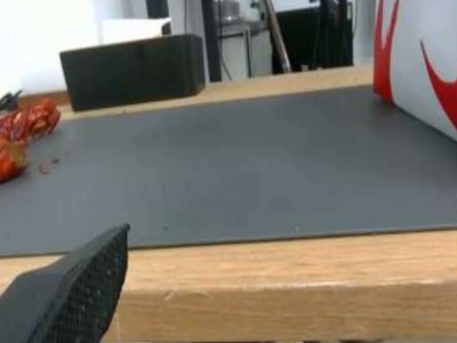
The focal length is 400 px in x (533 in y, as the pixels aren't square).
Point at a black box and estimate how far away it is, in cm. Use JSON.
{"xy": [156, 69], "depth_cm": 66.2}
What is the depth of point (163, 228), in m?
0.224
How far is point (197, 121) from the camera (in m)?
0.485
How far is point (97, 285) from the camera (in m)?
0.102
